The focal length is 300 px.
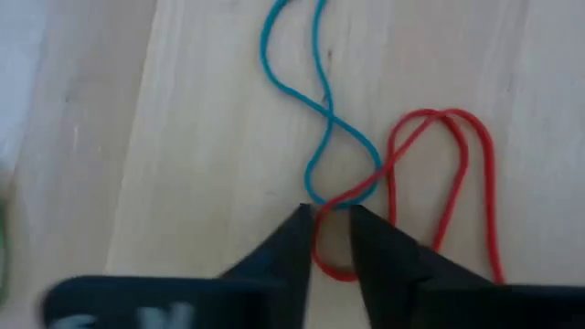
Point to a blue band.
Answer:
[330,113]

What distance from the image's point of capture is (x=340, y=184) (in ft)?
0.33

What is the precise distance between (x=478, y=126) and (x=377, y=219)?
1.80 inches

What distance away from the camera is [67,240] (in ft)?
0.36

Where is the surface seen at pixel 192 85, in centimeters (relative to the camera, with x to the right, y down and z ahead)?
(-3.7, -3.0, 10.7)

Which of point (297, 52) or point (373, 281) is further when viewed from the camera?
point (297, 52)

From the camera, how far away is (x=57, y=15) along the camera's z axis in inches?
4.44

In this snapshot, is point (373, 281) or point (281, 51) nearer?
point (373, 281)

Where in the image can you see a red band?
(462, 168)

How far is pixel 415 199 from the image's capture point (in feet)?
0.32

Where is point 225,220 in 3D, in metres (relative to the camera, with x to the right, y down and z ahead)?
(-0.025, 0.019, 0.105)

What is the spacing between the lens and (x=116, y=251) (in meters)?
0.11

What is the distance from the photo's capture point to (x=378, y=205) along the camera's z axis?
3.93 inches

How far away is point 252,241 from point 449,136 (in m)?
0.08

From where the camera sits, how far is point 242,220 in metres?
0.10

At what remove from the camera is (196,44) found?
0.11 m

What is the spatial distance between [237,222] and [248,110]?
0.04 metres
